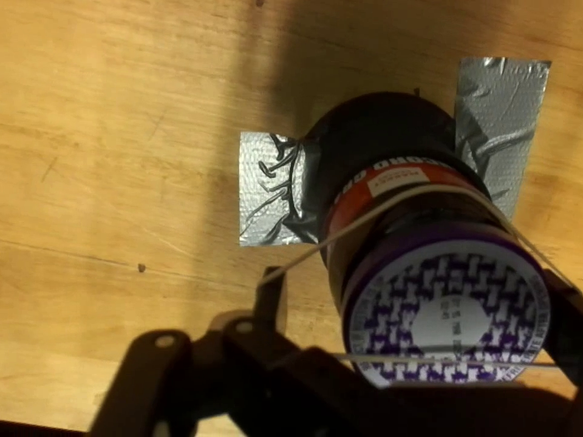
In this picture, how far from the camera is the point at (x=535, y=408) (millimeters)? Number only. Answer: 86
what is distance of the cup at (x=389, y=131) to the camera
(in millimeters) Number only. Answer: 219
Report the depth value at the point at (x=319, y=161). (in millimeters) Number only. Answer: 249
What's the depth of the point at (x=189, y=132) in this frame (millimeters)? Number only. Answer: 251
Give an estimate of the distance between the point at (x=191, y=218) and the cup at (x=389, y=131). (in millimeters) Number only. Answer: 128
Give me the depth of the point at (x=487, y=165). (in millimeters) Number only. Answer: 253
